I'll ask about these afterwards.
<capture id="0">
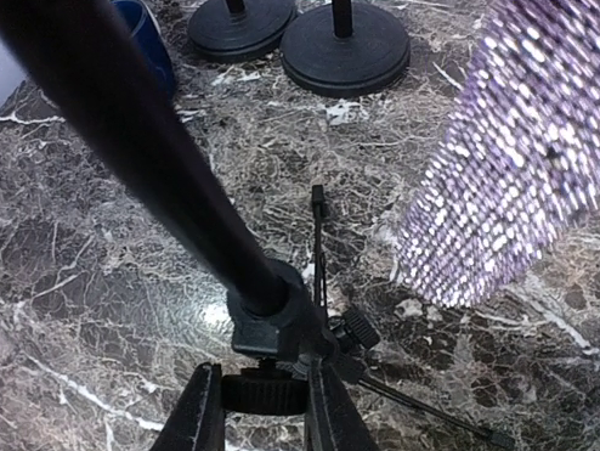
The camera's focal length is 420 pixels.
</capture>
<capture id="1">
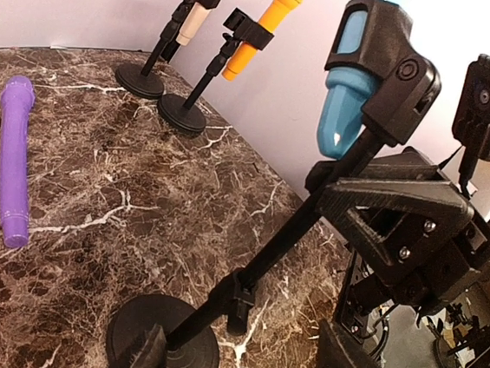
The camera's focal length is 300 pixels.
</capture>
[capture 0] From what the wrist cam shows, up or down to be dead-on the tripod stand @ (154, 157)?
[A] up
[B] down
[A]
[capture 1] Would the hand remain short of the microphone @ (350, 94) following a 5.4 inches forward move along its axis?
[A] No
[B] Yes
[A]
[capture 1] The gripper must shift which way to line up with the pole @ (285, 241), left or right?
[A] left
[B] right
[B]
